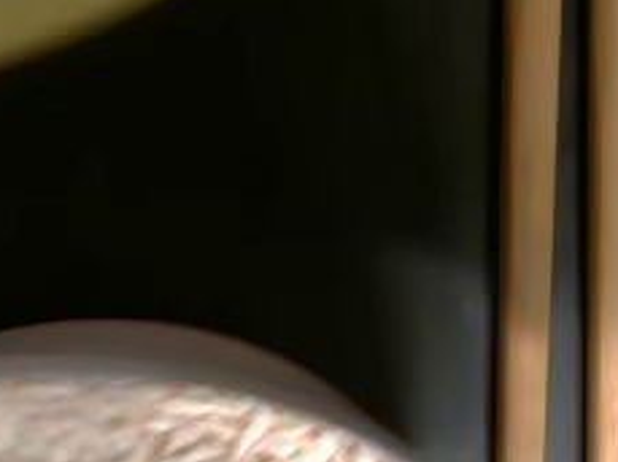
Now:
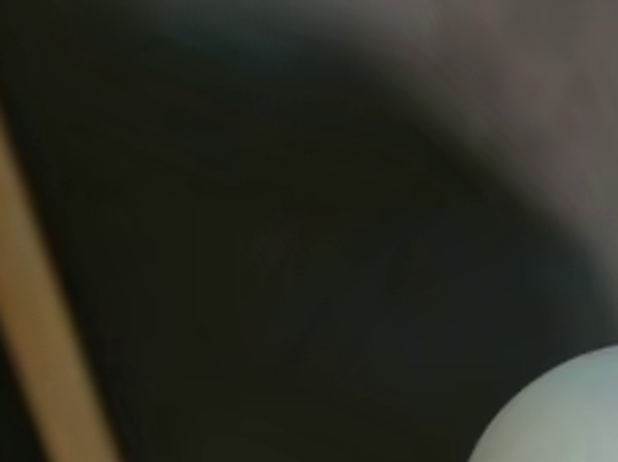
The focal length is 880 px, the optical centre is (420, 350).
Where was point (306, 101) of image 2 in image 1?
out of view
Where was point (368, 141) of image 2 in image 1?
out of view
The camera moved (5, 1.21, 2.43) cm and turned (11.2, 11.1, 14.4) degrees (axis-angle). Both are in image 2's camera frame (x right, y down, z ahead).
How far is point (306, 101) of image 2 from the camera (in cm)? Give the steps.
Same point in image 1: out of view, so can't triangulate
Depth by eye: about 12.6 cm
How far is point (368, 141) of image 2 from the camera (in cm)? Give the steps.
Same point in image 1: out of view, so can't triangulate
Depth by eye: about 13.1 cm
